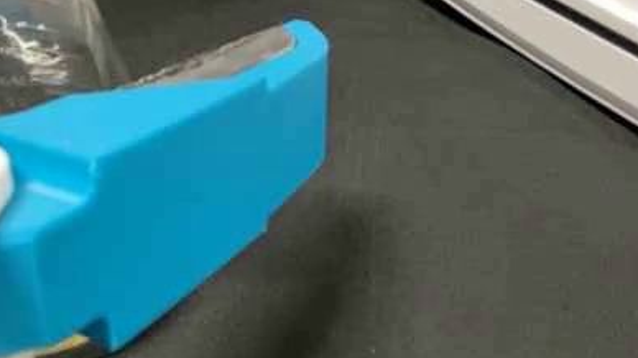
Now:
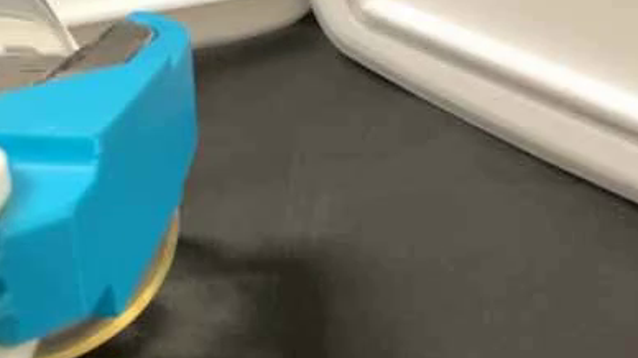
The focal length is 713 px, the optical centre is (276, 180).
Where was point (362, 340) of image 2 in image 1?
[437, 277]
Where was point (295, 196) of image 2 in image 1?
[358, 118]
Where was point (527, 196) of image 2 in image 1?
[602, 150]
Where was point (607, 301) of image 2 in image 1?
out of view
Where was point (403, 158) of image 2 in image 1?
[472, 94]
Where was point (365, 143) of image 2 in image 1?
[432, 73]
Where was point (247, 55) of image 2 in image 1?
out of view
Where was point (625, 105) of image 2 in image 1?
out of view
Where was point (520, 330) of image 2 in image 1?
[601, 286]
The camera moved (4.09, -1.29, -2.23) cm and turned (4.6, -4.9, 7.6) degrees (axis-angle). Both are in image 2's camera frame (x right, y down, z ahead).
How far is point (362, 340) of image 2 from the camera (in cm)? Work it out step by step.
Same point in image 1: (437, 277)
Lens distortion: small
Without the rotation = (437, 277) rotated by (-4.6, 4.9, -7.6) degrees = (521, 312)
Disparity in x = 521 − 362 = 159 px
Pixels from centre = 521 − 276 = 245 px
Depth = (focal length × move right − pixels from centre × move ahead) ÷ disparity = (713 × 4.09 − 245 × (-2.23)) ÷ 159 = (2916.17 − (-546.35)) ÷ 159 = 3462.52 ÷ 159 = 21.8 cm
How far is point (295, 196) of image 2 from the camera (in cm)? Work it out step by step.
Same point in image 1: (358, 118)
Lens distortion: small
Without the rotation = (358, 118) rotated by (-4.6, 4.9, -7.6) degrees = (415, 160)
Disparity in x = 415 − 295 = 120 px
Pixels from centre = 415 − 276 = 139 px
Depth = (focal length × move right − pixels from centre × move ahead) ÷ disparity = (713 × 4.09 − 139 × (-2.23)) ÷ 120 = (2916.17 − (-309.97)) ÷ 120 = 3226.14 ÷ 120 = 26.9 cm
